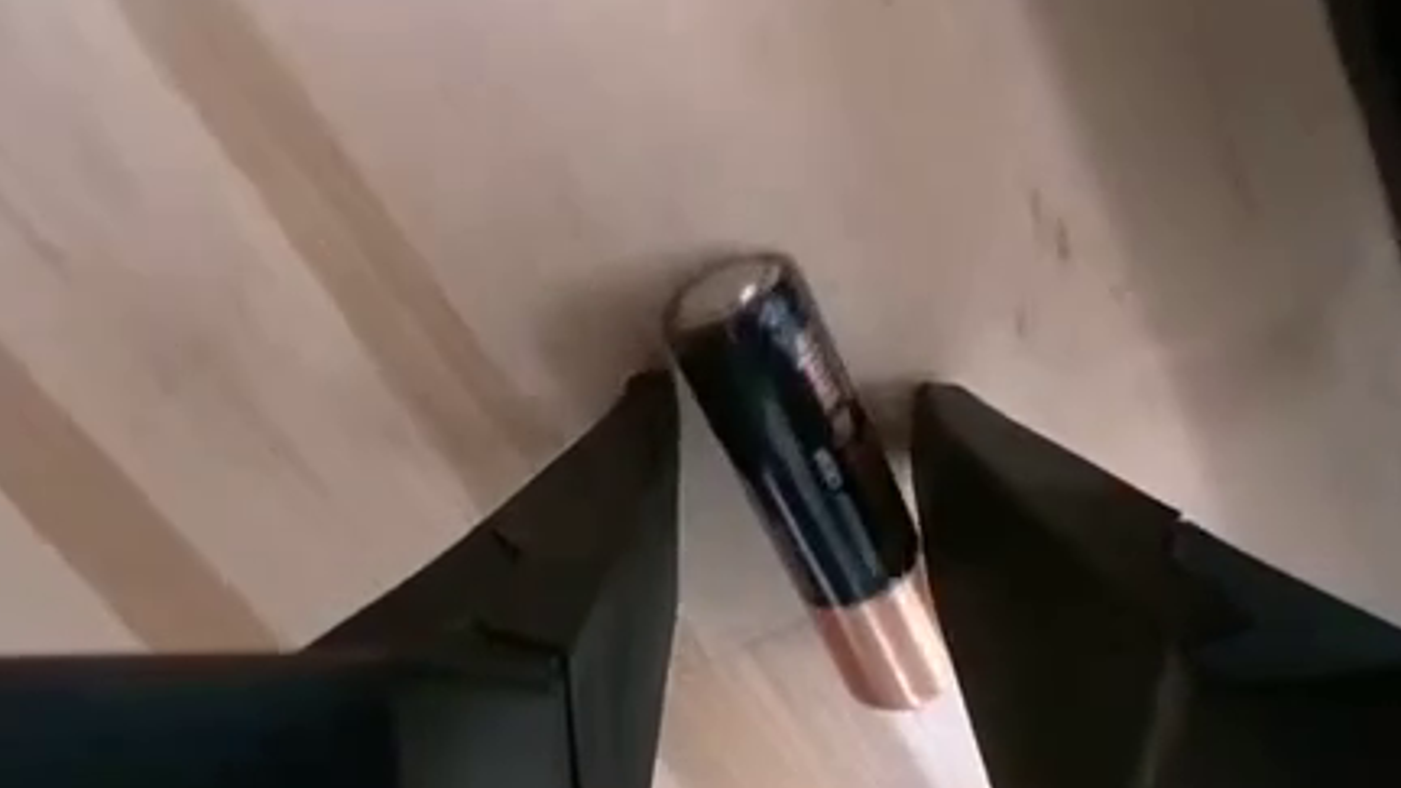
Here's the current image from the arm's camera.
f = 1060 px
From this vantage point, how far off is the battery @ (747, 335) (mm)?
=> 92 mm.
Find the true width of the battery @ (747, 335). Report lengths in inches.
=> 0.5 in.
